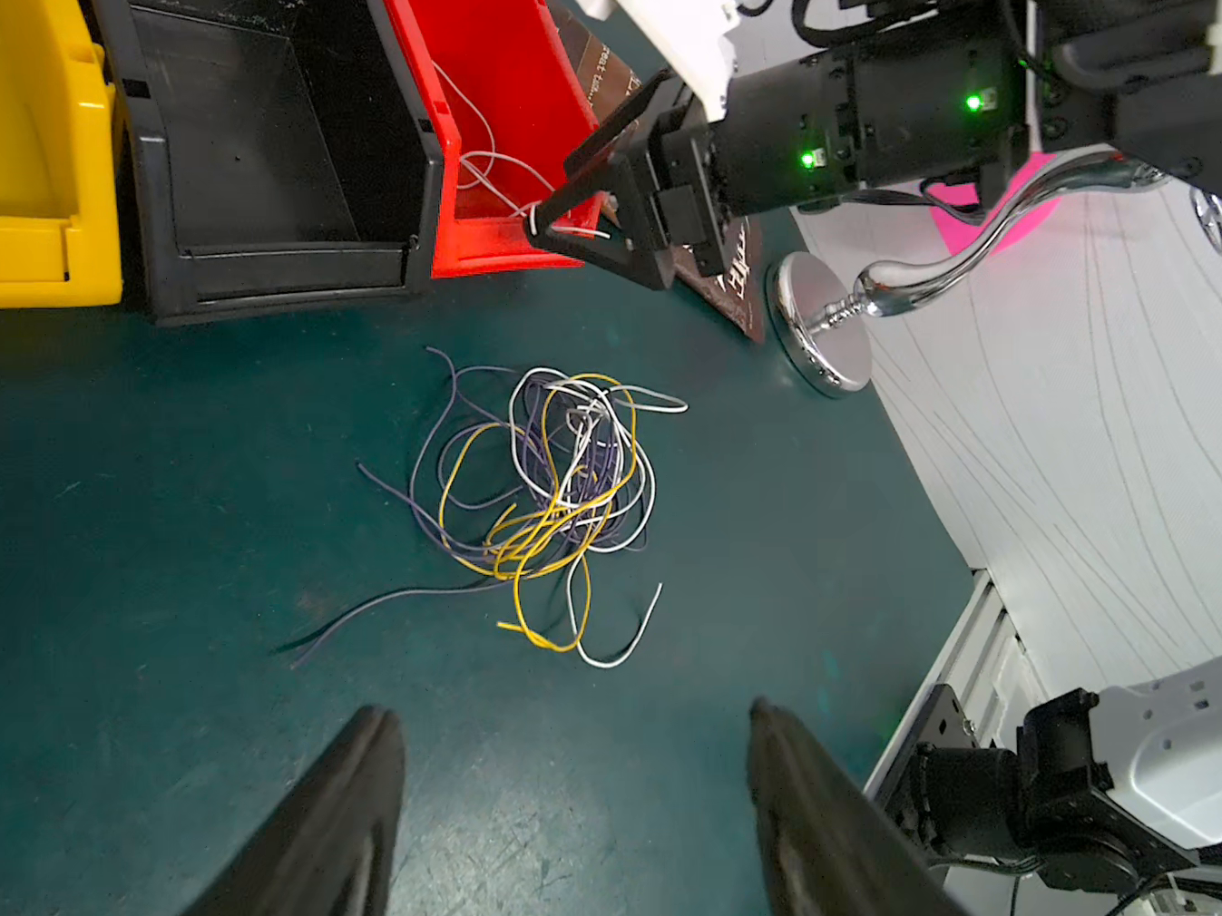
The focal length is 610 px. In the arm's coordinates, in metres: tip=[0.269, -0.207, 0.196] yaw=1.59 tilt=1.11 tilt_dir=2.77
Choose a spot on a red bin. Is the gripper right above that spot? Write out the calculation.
Red bin: pixel (468, 31)
Going straight down, the gripper lands at: (266, 751)
Gap right in the picture ≈ 0.027 m
Gap up in the picture ≈ 0.390 m
Picture right, in the arm's axes = (cos(yaw), sin(yaw)) = (cos(1.59), sin(1.59)) = (-0.019, 1.000)
Picture up, in the arm's axes = (-sin(yaw), cos(yaw)) = (-1.000, -0.019)
Move = gap right × picture right + gap up × picture up = 0.027 × (-0.019, 1.000) + 0.390 × (-1.000, -0.019) = (-0.391, 0.020) m
Target = tip + move = (0.269, -0.207) + (-0.391, 0.020) = (-0.122, -0.187) m
Distance to move = √((-0.391)² + 0.020²) = 0.392 m
Lined up (within 0.02 m)? 0.392 ≥ 0.02, so no
